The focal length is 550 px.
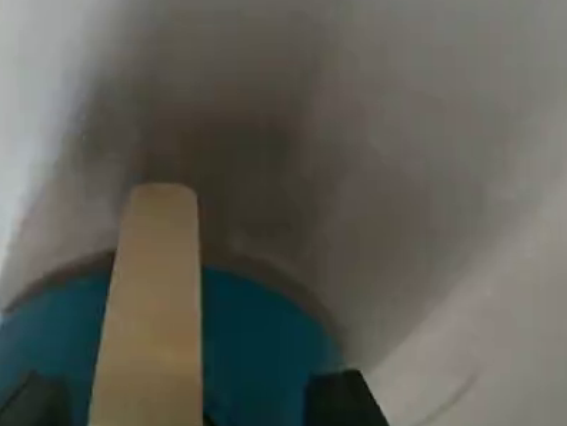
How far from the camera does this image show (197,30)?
226 mm

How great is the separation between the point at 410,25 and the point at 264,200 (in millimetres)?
105

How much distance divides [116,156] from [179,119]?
0.117 feet

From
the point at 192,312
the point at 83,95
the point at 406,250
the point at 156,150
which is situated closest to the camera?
the point at 192,312

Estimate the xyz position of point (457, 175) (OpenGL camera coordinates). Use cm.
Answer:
(8.6, 1.9, -28.7)

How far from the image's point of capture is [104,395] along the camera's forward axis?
6.45 inches

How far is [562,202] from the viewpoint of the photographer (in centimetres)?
30.7

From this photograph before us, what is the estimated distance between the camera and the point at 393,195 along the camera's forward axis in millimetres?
289

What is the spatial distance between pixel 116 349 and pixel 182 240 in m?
0.06

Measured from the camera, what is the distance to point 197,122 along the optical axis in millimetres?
251

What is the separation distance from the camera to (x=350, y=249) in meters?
0.31

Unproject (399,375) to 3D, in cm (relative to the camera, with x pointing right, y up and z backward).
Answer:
(7.6, -10.8, -37.8)

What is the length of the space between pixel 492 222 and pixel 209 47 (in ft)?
0.59

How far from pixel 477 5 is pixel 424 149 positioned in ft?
0.23

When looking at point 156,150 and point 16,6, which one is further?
point 156,150

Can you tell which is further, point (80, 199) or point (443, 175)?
point (443, 175)

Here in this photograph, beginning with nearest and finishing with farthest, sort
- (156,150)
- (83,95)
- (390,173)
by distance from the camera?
1. (83,95)
2. (156,150)
3. (390,173)

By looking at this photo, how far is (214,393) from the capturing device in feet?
0.71

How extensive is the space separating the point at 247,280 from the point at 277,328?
3.2cm

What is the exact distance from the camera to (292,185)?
27.7 cm

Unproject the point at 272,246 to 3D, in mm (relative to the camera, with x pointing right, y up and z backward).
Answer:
(-7, -18, -299)

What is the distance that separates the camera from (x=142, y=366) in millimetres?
173
